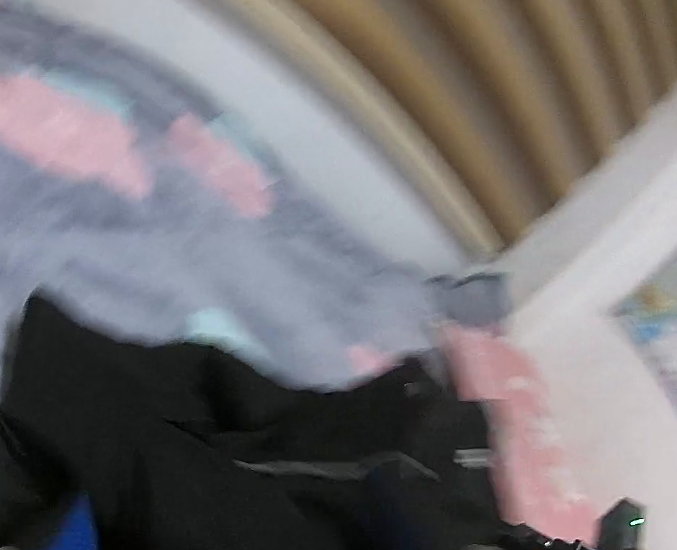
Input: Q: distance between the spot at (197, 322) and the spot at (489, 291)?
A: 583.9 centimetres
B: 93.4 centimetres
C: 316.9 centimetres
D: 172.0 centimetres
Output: B: 93.4 centimetres
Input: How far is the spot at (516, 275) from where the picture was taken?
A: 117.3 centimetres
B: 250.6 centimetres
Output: A: 117.3 centimetres
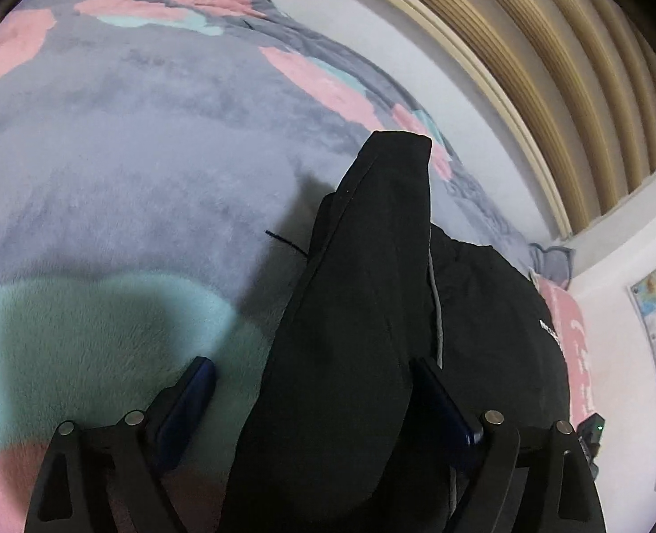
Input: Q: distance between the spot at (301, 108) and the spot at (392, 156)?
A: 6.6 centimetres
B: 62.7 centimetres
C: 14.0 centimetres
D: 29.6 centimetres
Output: C: 14.0 centimetres
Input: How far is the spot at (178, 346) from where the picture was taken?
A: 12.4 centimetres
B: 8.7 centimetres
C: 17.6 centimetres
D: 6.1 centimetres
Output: B: 8.7 centimetres
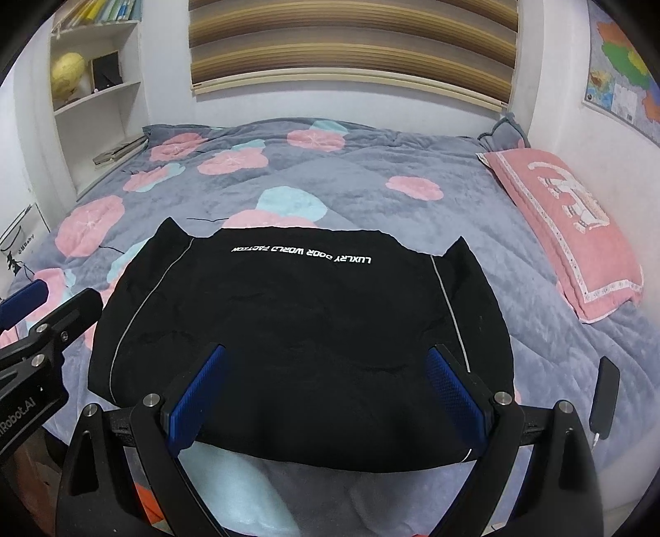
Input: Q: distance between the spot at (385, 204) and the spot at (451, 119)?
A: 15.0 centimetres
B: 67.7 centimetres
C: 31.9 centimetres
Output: B: 67.7 centimetres
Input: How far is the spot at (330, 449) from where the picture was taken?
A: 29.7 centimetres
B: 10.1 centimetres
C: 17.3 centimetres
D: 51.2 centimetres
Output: C: 17.3 centimetres
